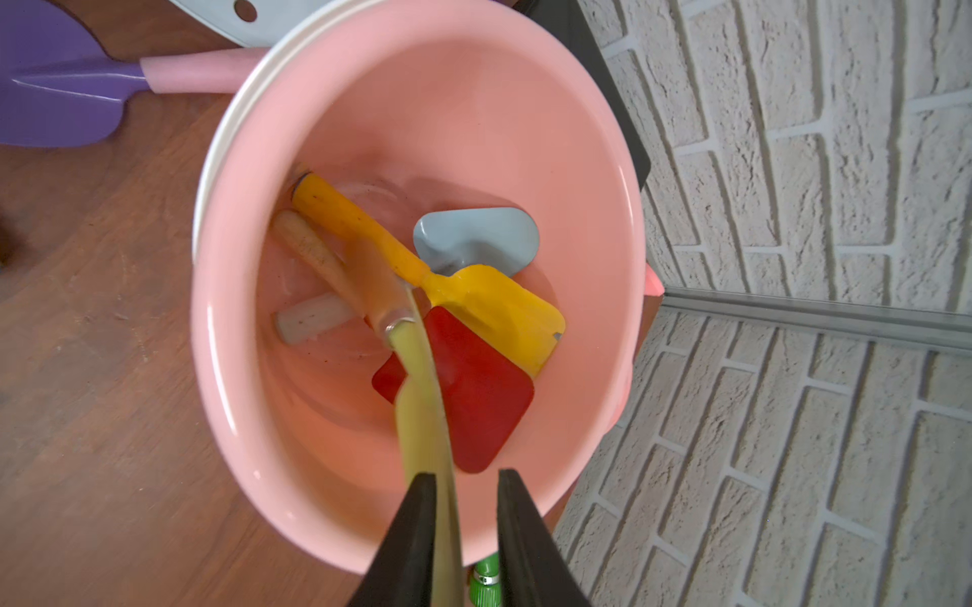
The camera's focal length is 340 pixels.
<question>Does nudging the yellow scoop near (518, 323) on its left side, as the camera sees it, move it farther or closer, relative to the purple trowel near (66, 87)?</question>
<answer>Farther.</answer>
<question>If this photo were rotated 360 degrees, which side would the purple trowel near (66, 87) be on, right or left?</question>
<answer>Left.</answer>
